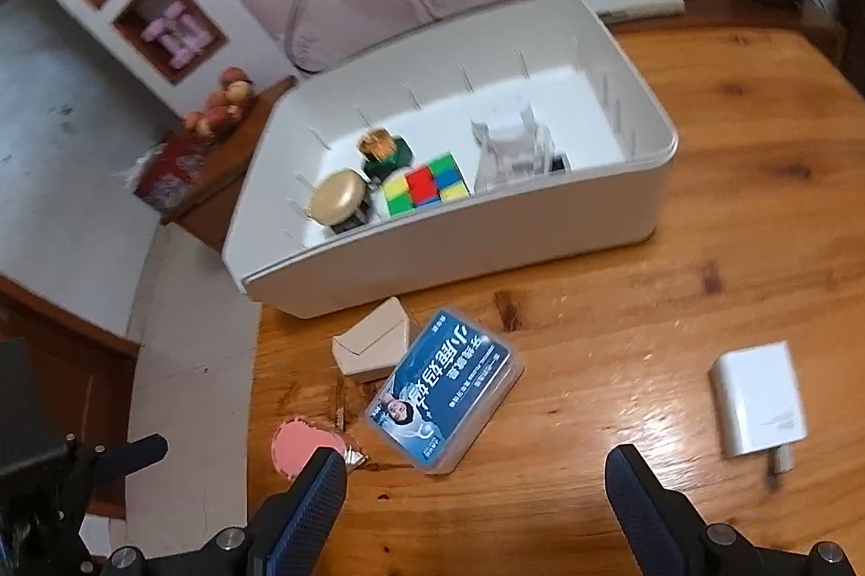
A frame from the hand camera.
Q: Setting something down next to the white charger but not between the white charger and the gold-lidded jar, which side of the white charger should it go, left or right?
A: Right.
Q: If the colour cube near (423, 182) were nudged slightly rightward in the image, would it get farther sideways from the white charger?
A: No.
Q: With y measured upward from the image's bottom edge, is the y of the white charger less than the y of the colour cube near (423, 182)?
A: Yes.
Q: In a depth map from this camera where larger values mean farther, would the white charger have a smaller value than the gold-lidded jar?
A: Yes.
